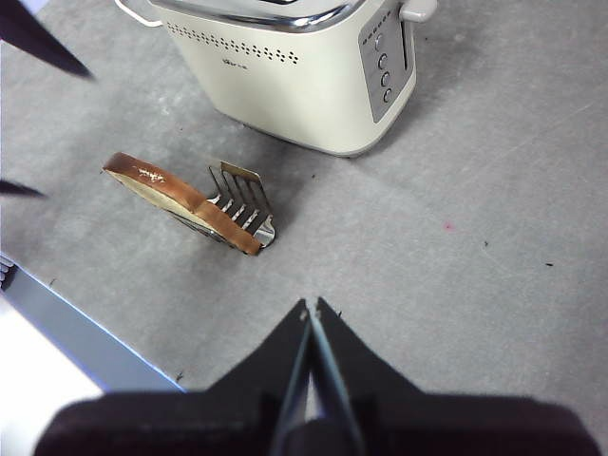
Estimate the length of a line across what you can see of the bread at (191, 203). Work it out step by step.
True size ~ 14.4 cm
Edges: (108, 160), (253, 236)
Size in the image = sqrt((253 - 108)**2 + (236 - 160)**2) = 164 px
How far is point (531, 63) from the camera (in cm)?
47.8
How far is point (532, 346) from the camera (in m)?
0.340
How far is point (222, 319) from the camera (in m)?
0.421
